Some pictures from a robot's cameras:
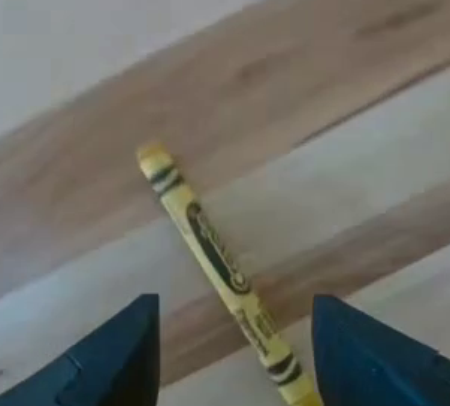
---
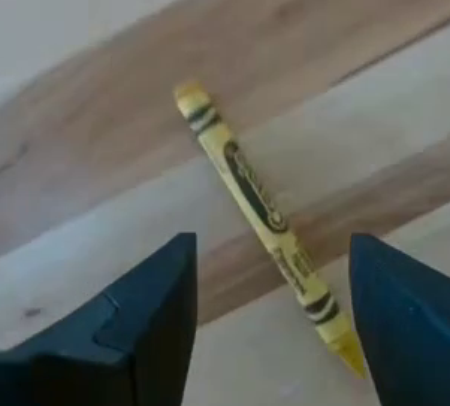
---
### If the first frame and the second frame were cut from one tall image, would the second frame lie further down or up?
Down.

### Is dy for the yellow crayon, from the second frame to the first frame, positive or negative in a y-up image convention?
Negative.

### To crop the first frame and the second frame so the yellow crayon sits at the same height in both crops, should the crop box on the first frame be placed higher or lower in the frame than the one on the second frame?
Lower.

